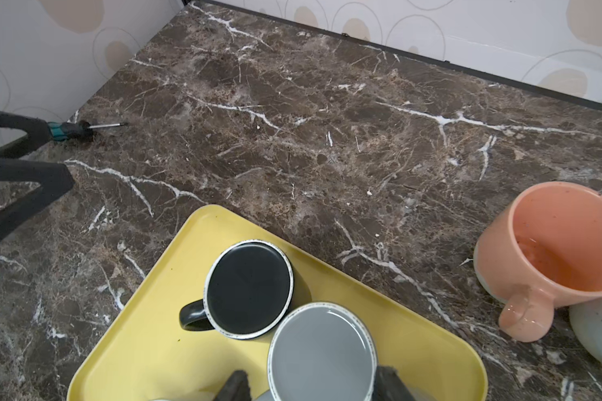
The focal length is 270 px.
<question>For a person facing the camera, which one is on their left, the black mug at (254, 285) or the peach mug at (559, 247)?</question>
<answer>the peach mug</answer>
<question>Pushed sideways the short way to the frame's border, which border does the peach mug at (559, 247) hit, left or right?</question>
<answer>right</answer>
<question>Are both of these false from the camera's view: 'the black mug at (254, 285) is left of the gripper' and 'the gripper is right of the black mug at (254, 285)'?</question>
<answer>no</answer>
